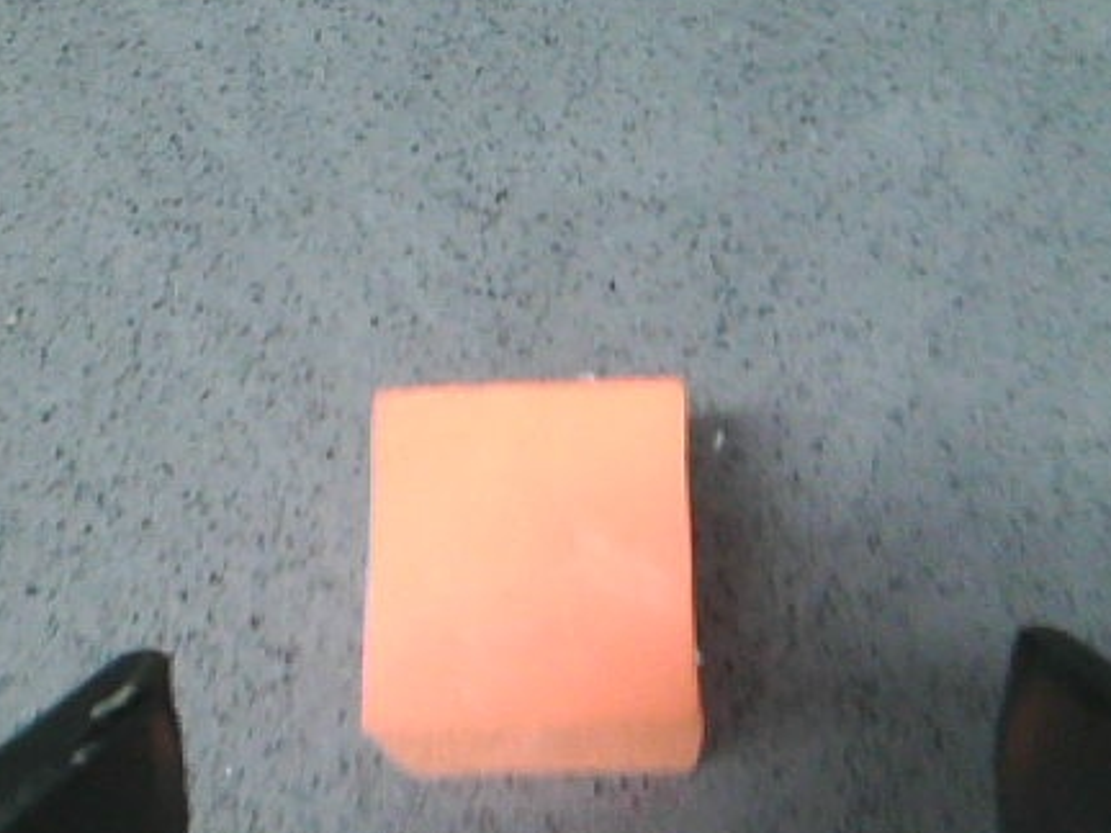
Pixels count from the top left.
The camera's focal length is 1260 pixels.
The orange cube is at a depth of 22.1 cm.
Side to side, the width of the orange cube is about 5.7 cm.
